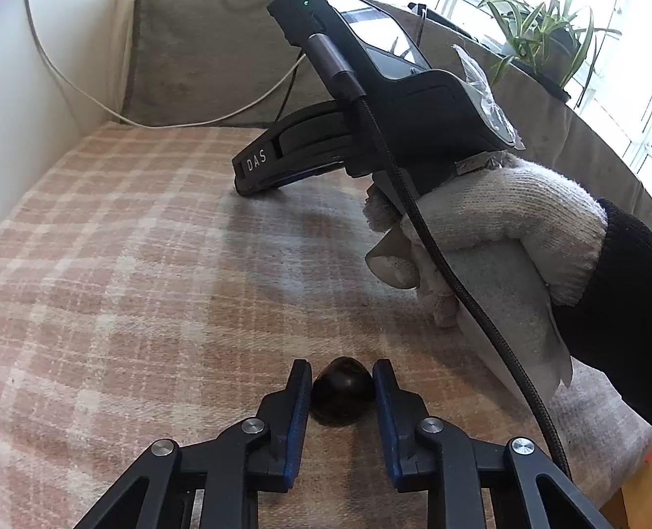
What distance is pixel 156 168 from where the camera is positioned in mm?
229

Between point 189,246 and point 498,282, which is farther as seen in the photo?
point 189,246

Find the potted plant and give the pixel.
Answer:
(540, 38)

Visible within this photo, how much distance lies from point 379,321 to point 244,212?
12.0 centimetres

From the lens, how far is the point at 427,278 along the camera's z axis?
13.6 centimetres

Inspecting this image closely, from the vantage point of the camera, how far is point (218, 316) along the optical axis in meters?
0.139

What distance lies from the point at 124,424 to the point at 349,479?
9.3 cm

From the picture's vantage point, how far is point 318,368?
0.434ft

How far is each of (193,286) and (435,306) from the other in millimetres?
124

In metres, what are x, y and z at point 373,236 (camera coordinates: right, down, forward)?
(0.035, -0.021, 0.221)

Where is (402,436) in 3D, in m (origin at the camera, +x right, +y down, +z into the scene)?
(0.020, 0.046, 0.069)

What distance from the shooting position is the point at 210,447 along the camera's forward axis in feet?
0.220

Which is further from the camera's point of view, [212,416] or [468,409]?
[468,409]

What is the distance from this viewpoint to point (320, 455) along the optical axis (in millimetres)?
101

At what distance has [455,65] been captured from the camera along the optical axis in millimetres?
306

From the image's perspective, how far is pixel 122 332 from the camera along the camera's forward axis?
0.384 ft

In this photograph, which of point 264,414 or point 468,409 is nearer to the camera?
point 264,414

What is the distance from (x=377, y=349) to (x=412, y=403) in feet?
0.197
